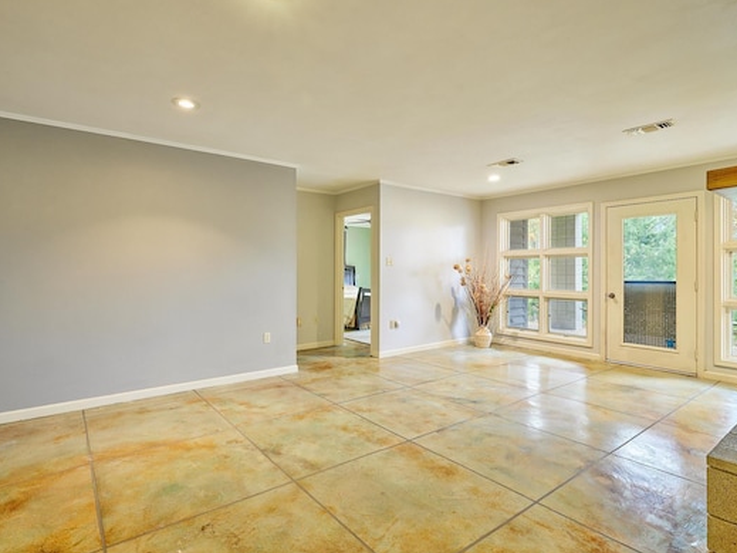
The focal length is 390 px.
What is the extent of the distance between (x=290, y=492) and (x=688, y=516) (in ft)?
6.46

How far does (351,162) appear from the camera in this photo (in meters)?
4.45

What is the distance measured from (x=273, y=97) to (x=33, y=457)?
2.84 metres

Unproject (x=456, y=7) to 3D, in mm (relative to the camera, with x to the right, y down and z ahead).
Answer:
(401, -1238, 1827)

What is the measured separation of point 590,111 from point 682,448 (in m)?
2.45

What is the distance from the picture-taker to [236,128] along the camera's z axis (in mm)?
3328

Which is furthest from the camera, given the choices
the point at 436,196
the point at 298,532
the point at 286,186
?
the point at 436,196

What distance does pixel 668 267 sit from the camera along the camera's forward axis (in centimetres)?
487

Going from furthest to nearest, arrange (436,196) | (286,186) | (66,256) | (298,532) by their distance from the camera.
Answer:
(436,196) → (286,186) → (66,256) → (298,532)

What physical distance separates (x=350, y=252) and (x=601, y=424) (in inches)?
306

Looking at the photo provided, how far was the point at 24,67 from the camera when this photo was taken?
2268mm

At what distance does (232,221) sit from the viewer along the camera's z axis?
4.07m

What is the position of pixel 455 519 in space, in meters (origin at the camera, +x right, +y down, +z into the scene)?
(0.41, 1.17, 1.93)

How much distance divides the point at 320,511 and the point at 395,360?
3.34 m

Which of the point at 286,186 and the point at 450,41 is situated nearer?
the point at 450,41

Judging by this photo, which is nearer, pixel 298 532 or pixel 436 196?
pixel 298 532

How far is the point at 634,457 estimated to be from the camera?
2.61 metres

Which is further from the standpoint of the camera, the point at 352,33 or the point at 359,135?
the point at 359,135

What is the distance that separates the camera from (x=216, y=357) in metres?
4.00

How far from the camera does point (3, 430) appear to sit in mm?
2821

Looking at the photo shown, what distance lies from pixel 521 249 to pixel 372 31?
16.6 ft

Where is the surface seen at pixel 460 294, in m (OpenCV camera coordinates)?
(1.47, 0.29, 6.45)

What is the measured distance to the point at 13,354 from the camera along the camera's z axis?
117 inches
